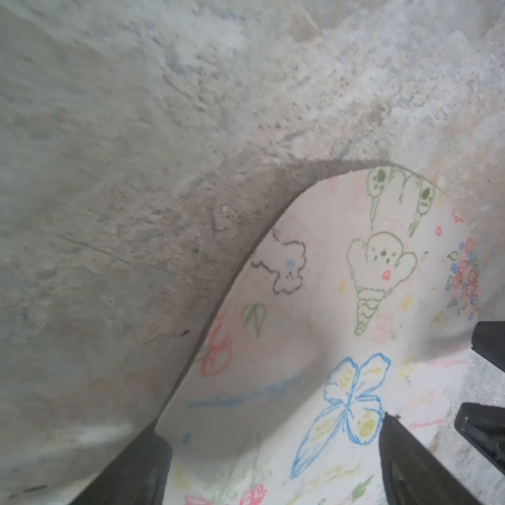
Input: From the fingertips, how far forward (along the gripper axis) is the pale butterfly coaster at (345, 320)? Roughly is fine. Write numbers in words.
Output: Three centimetres.
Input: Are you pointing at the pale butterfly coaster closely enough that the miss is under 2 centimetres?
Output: No.
